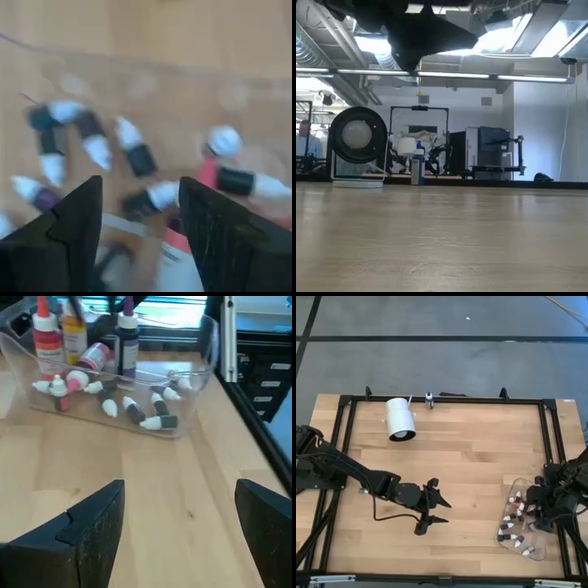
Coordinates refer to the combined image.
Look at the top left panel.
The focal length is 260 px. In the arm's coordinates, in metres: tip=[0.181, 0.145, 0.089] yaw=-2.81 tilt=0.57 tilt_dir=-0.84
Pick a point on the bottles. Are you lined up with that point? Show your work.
Bottles: at (133, 154)
Spot straight below the gripper: (159, 188)
Offset right in the picture ≈ -0.019 m
Offset up in the picture ≈ 0.027 m
Picture right, in the arm's axes = (cos(yaw), sin(yaw)) = (cos(-2.81), sin(-2.81)) = (-0.946, -0.326)
Picture up, in the arm's axes = (-sin(yaw), cos(yaw)) = (0.326, -0.946)
Move = offset right · picture right + offset up · picture up = -0.019 · (-0.946, -0.326) + 0.027 · (0.326, -0.946) = (0.027, -0.019) m
Goal = tip + move = (0.181, 0.145) + (0.027, -0.019) = (0.208, 0.126) m
Distance to move = √(0.027² + (-0.019)²) = 0.033 m
Lined up (within 0.02 m)? 0.033 ≥ 0.02, so no
